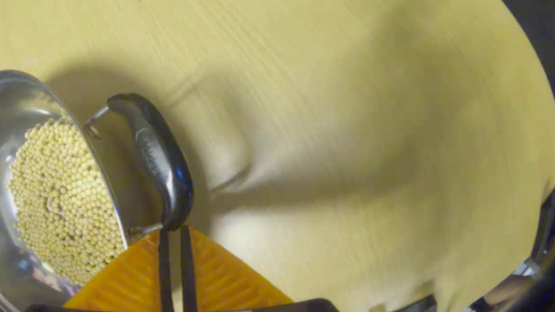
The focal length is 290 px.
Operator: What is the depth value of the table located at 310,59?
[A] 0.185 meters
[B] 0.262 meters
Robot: A
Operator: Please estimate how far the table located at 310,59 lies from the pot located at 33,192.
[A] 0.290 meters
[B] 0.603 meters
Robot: A
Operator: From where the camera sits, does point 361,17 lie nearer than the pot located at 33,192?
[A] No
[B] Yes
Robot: B
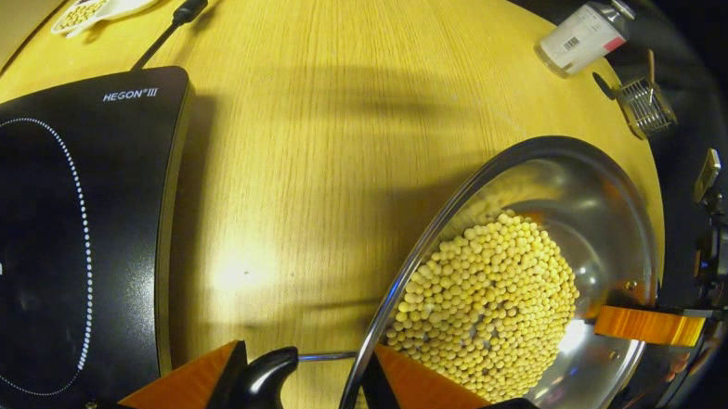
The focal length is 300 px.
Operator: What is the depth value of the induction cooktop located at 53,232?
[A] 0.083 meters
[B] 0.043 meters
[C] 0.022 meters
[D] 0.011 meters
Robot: A
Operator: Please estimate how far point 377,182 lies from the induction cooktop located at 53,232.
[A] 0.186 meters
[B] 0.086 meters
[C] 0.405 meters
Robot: A
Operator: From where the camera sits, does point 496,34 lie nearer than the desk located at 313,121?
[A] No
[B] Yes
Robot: A
